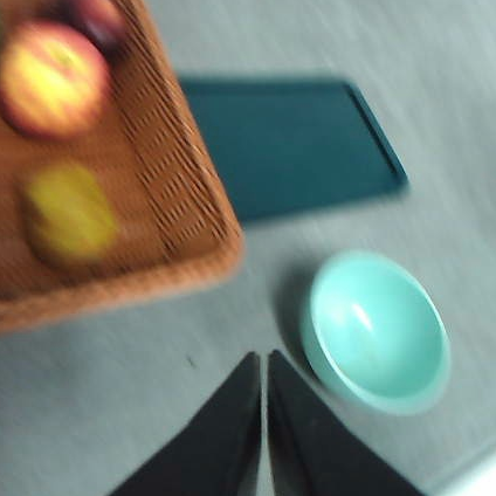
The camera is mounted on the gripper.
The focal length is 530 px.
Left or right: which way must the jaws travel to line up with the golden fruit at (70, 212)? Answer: left
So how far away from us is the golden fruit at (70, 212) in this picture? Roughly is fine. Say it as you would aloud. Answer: three hundred twenty-nine millimetres
